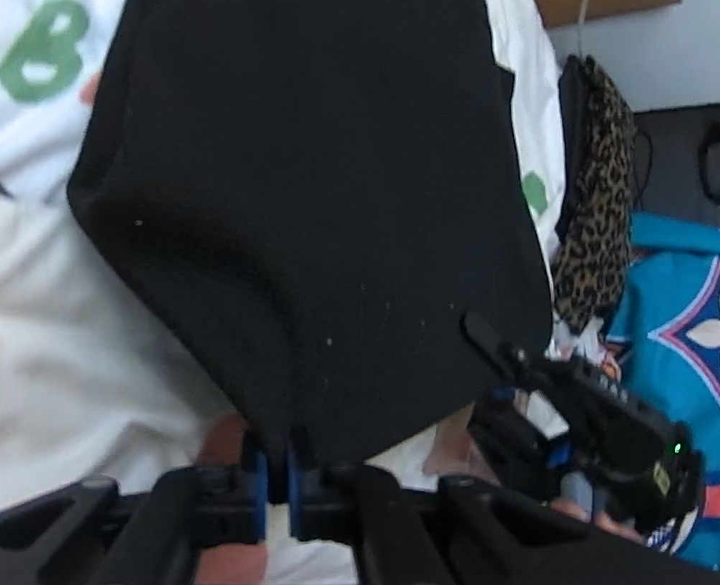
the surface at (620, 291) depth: 23.5 inches
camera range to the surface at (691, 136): 33.0 inches
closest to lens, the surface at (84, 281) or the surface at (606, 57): the surface at (84, 281)
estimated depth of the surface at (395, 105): 10.1 inches
